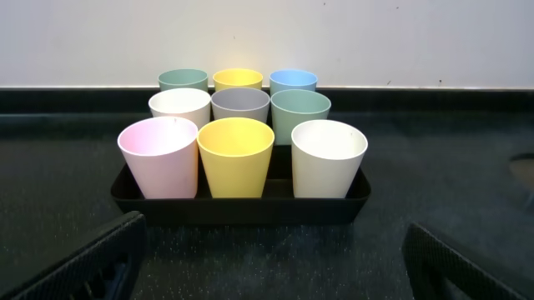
Query: Horizontally in the photo, is the path from the white cup at 329,142 to the pink cup at 156,142 to the right or to the left?
Result: left
Query: Going by the photo, to move the black tray at 277,208 to where the pink cup at 156,142 is, would you go right or left?
Result: left
Query: Is the pink cup at 156,142 positioned on the right or on the left of the green cup at 299,105, as seen in the image?
Result: left
